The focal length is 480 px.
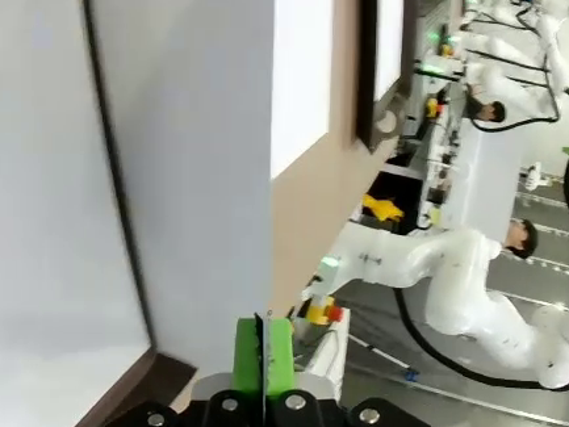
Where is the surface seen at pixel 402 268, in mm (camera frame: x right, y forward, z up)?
(247, 966, -115)

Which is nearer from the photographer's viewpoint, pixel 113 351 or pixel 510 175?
pixel 113 351

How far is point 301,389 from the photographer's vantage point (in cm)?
10.9

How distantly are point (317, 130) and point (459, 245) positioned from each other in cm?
55.3

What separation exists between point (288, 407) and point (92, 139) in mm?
181

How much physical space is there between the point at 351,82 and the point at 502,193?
6.537 feet

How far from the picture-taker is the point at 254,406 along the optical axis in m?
0.11

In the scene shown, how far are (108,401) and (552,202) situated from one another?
627.0 centimetres

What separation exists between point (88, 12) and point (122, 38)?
2.6cm

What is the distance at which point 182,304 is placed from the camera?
296 millimetres

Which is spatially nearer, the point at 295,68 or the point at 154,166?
the point at 154,166

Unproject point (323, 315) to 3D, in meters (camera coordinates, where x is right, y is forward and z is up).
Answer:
(0.101, 1.174, -0.258)

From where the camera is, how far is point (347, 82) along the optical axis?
603 millimetres

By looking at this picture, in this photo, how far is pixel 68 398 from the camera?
255mm

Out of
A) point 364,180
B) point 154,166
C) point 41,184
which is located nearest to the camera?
point 41,184

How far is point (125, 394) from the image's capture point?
1.021ft

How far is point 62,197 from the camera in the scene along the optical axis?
219mm

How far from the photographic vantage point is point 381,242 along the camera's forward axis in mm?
971

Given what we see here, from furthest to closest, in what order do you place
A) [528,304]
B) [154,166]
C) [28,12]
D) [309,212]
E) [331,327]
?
[528,304], [331,327], [309,212], [154,166], [28,12]

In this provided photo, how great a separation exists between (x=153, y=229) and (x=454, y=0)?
2052mm

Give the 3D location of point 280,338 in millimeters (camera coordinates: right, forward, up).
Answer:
(-1, 128, -34)

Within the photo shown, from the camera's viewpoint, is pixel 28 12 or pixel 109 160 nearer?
pixel 28 12

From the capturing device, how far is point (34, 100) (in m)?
0.19
